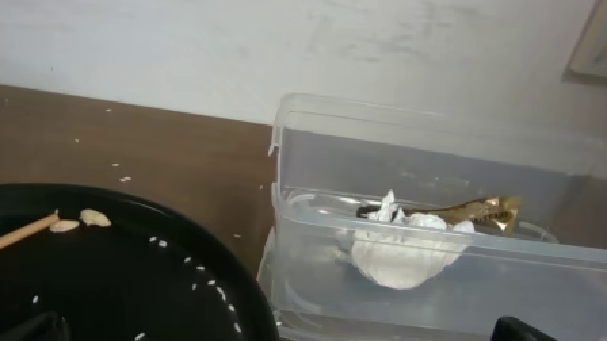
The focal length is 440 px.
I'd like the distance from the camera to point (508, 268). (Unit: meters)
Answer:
~0.283 meters
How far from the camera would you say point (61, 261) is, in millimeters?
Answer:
~321 millimeters
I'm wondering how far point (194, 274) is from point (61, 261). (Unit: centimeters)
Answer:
~10.2 centimeters
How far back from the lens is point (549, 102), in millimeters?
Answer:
~603 millimeters
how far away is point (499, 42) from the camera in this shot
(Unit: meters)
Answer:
~0.567 meters
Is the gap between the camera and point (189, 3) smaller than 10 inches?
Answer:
No
